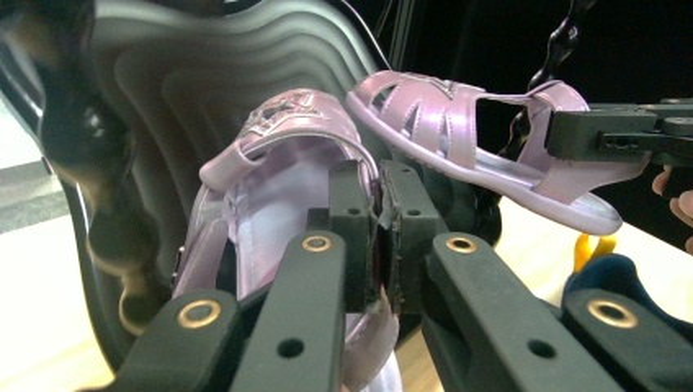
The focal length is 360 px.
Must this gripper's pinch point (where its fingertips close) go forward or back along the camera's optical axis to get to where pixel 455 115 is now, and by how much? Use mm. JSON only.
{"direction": "forward", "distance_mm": 84}

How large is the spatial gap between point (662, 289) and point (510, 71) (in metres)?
1.052

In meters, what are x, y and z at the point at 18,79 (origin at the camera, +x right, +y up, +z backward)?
(-0.176, 0.063, -0.190)

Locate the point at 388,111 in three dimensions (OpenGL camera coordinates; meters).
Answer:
(0.023, 0.047, -0.196)

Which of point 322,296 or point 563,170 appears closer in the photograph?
point 322,296

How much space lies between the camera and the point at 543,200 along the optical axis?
201 millimetres

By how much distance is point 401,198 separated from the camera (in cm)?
9.4

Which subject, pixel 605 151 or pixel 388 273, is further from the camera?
pixel 605 151

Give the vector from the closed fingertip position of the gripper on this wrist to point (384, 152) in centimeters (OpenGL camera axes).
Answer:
(2.6, 3.0, -17.4)

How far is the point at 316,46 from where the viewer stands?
0.306m

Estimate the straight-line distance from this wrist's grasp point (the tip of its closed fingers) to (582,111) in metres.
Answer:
0.134

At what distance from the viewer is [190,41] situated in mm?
252

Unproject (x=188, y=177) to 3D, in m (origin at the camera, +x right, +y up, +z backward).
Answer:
(-0.093, 0.011, -0.209)

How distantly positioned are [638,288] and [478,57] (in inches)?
50.26

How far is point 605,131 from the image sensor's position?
16.7 cm

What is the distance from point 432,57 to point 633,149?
1.418 m

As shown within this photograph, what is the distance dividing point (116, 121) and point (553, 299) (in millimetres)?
394

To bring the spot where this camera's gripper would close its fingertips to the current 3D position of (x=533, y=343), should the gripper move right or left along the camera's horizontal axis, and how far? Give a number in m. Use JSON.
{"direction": "right", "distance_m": 0.023}

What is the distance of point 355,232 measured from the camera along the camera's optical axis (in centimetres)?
8.7

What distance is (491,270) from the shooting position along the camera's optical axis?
0.223ft

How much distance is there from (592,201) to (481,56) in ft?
4.244

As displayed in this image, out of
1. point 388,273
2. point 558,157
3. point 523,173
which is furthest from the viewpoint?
point 523,173

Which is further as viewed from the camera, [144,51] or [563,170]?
[144,51]

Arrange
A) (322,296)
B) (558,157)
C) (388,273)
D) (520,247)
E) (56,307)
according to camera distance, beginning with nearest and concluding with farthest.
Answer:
(322,296), (388,273), (558,157), (56,307), (520,247)

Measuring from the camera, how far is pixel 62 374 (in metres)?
0.250

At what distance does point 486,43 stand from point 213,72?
130.6 centimetres

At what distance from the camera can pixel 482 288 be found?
2.49 inches
